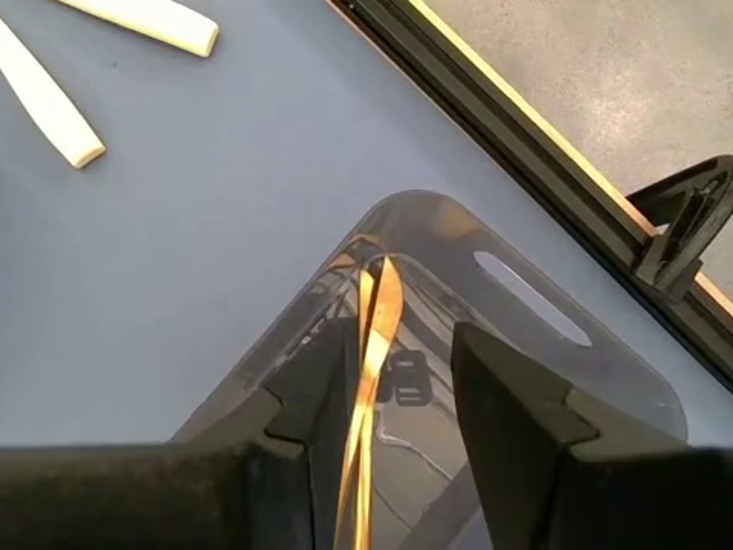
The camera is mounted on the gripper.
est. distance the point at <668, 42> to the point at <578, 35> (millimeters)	228
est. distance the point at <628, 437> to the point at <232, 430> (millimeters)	49
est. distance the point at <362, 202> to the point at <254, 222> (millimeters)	57
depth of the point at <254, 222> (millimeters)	254
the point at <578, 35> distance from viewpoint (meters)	1.192
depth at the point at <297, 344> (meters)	0.249
